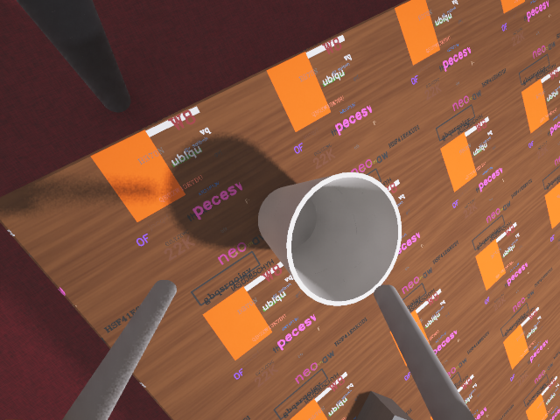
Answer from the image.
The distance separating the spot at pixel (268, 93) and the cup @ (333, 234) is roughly 0.14 metres.
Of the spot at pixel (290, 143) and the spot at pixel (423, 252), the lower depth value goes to the spot at pixel (290, 143).
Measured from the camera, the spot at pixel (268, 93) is 0.26 metres away.
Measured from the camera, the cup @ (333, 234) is 0.27 metres away.
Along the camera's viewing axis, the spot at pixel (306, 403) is 0.32 metres out.
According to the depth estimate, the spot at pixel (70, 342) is 1.06 metres from the camera.
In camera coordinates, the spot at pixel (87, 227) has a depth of 0.22 metres.
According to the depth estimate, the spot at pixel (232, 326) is 0.28 metres from the camera.
